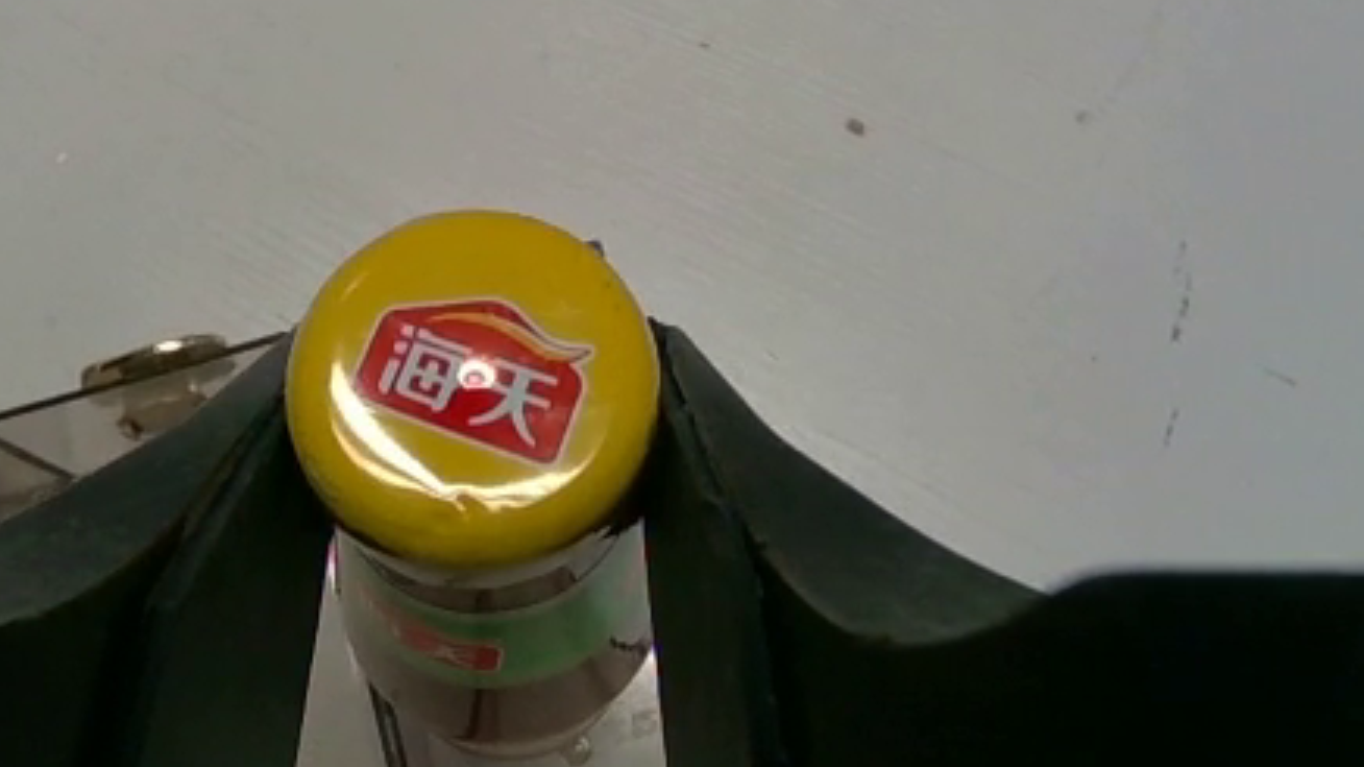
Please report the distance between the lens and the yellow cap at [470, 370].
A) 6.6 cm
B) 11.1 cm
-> B
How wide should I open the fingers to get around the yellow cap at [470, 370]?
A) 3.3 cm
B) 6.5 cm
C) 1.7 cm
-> A
